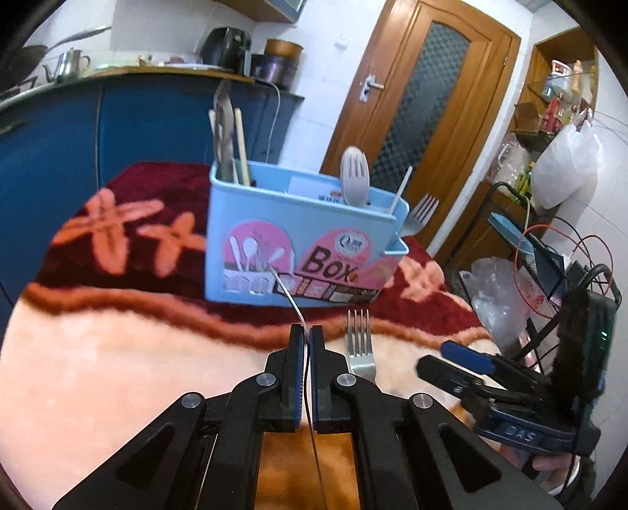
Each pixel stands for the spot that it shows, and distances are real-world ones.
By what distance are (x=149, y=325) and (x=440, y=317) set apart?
1.046 feet

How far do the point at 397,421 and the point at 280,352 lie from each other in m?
0.055

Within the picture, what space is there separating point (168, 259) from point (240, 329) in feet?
0.354

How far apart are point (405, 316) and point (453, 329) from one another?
0.083m

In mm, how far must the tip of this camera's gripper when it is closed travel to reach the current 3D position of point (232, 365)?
70

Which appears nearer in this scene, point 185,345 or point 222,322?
point 185,345

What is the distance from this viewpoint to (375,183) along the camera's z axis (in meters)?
1.377

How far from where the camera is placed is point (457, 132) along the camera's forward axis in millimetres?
1052

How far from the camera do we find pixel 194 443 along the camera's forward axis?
0.050 m

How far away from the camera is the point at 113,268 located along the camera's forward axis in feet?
0.590

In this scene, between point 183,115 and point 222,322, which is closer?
point 222,322

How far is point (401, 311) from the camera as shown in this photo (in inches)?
10.38

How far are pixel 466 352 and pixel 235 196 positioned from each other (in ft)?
0.760

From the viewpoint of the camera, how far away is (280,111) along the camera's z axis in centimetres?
116.5

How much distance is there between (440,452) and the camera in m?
0.042

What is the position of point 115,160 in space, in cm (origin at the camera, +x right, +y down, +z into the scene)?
(-52.0, -29.0, 44.7)

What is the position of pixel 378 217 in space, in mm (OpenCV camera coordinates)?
(54, -40, 180)

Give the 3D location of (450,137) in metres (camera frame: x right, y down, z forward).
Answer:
(0.827, -0.766, 1.085)

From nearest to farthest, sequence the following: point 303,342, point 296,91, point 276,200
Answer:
1. point 303,342
2. point 276,200
3. point 296,91

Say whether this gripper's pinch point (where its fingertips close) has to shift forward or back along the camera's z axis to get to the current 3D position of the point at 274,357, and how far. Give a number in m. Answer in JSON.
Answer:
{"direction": "back", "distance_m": 0.036}

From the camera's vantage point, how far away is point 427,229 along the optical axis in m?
1.436

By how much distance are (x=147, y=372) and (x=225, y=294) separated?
95mm

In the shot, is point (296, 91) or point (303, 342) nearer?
point (303, 342)

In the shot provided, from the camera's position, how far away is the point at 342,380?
77 mm

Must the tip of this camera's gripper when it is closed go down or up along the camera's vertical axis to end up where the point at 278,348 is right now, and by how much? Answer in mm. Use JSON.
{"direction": "down", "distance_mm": 28}

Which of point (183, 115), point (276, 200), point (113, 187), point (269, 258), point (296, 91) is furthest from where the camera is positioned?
point (296, 91)

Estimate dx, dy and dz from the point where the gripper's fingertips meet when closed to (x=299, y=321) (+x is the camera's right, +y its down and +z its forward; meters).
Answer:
(-0.008, 0.012, 0.082)
